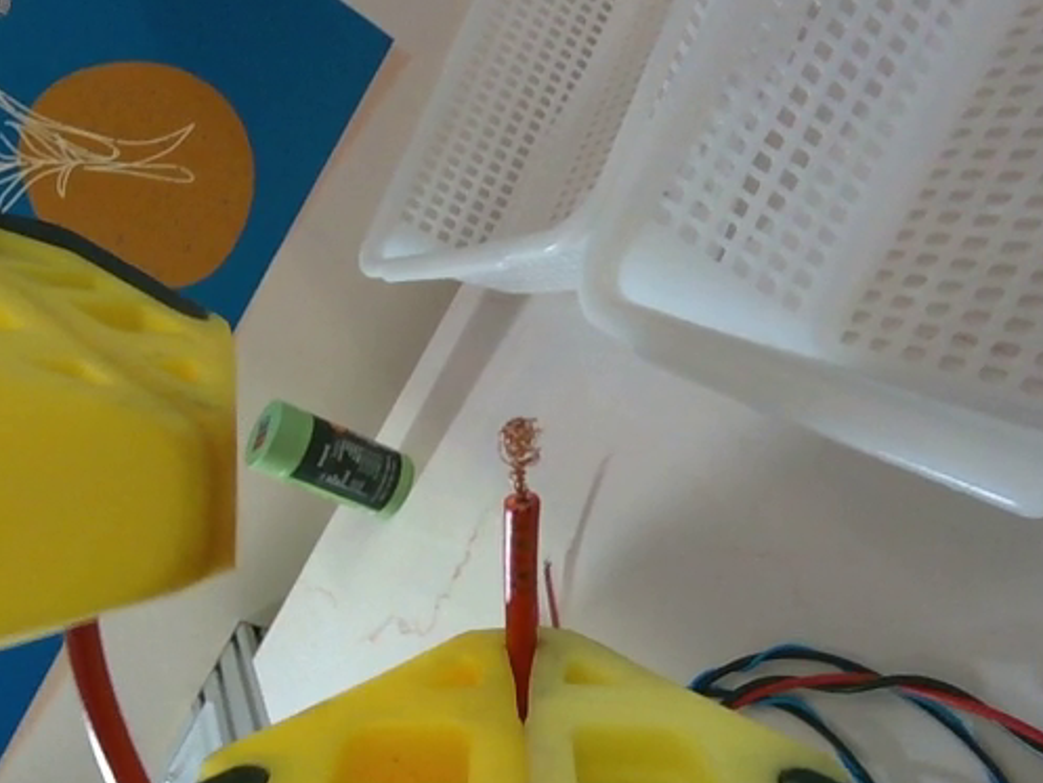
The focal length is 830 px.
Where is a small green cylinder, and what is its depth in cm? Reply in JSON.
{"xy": [326, 460], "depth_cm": 55.0}
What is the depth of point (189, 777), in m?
0.671
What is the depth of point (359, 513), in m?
0.633
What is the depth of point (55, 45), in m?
0.548
